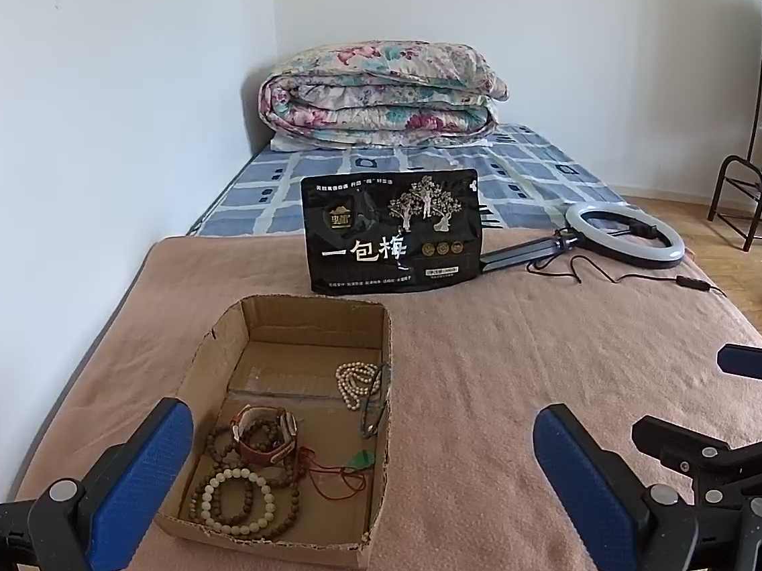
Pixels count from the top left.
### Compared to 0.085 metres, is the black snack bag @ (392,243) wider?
Yes.

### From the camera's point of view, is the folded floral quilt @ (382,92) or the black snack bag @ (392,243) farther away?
The folded floral quilt is deeper.

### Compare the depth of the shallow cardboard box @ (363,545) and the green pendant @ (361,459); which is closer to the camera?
The shallow cardboard box.

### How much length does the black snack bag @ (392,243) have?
0.236 metres end to end.

